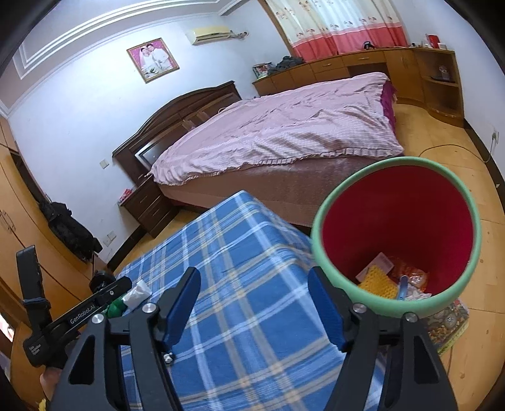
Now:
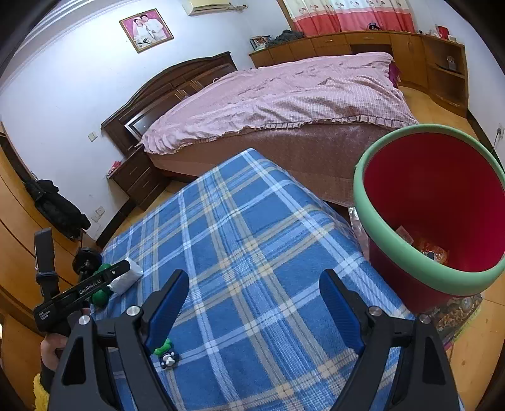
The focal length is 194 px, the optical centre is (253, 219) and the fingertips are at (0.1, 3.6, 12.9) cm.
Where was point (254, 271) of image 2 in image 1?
[233, 294]
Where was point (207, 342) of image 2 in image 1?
[196, 345]
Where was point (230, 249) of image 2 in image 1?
[217, 278]
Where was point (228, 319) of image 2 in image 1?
[212, 329]
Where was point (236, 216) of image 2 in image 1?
[224, 252]
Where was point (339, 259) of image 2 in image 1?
[293, 287]
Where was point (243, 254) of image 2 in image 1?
[226, 282]
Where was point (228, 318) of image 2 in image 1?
[212, 329]
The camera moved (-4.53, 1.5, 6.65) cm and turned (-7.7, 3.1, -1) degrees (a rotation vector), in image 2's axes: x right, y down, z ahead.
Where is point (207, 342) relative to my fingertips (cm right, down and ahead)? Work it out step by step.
Same point in image 1: (196, 345)
Lens distortion: too large to triangulate
Estimated depth: about 16.3 cm
Right of the camera: about -4.6 cm
Down from the camera: about 12.3 cm
From the fingertips = (right, down, depth) - fingertips = (-4.6, 12.3, 16.3) - (0.1, 3.6, 12.9) = (-4.7, 8.7, 3.4) cm
Is that point where the fingertips would close? no
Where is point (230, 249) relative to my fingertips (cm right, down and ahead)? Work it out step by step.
Same point in image 1: (217, 278)
Lens distortion: too large to triangulate
Estimated depth: about 23.0 cm
Right of the camera = (x - centre x) * depth / focal length = (230 - 253) * 23.0 / 194 = -2.7 cm
Down from the camera = (y - centre y) * depth / focal length = (249 - 219) * 23.0 / 194 = 3.6 cm
From the fingertips = (right, down, depth) - fingertips = (-2.7, 3.6, 23.0) - (0.1, 3.6, 12.9) = (-2.8, 0.0, 10.1) cm
Is that point where the fingertips would close? no
